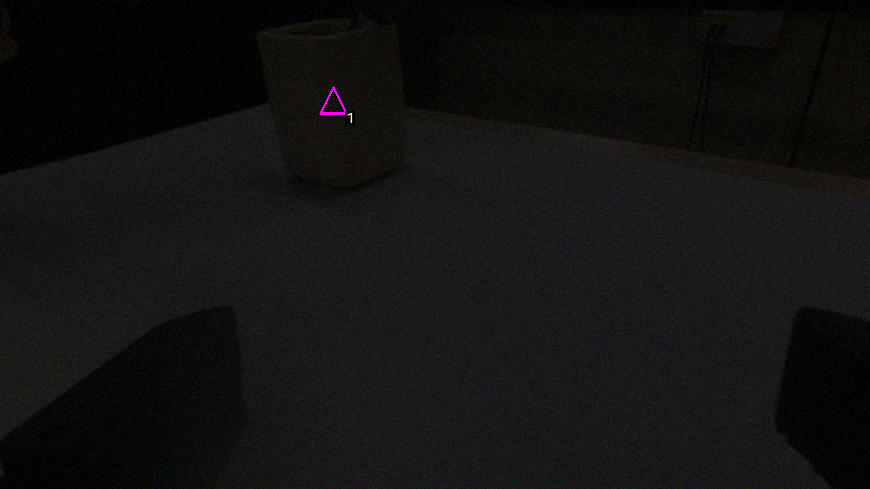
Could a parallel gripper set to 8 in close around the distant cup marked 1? Yes
